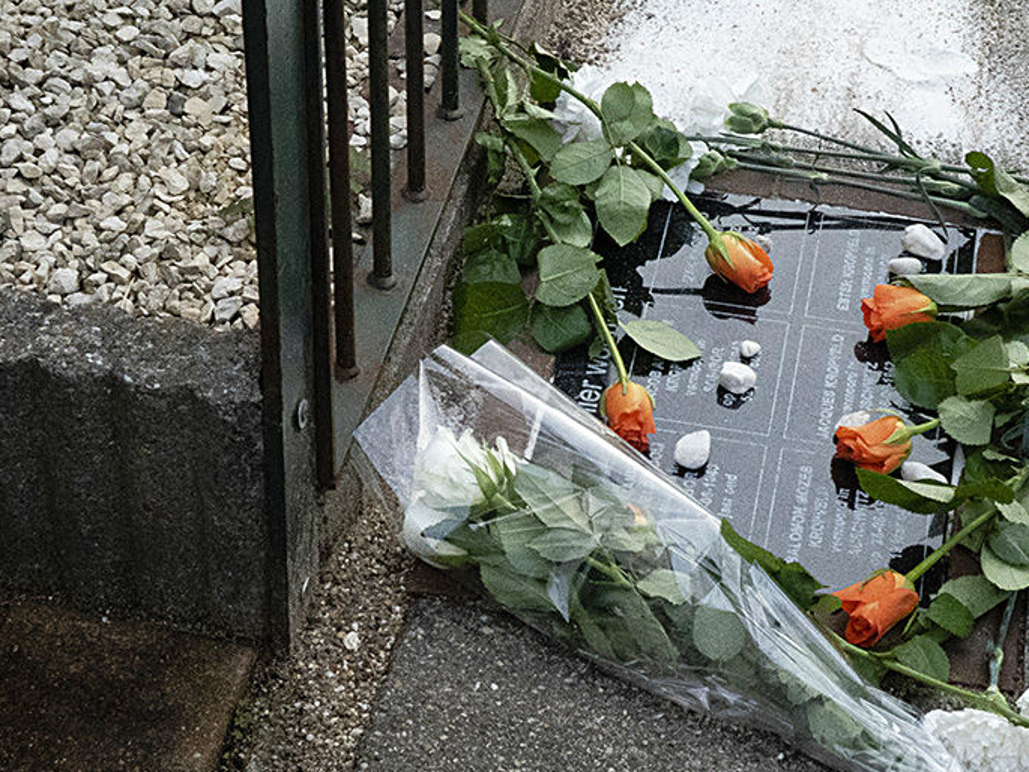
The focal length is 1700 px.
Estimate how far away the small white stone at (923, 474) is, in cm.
224.2
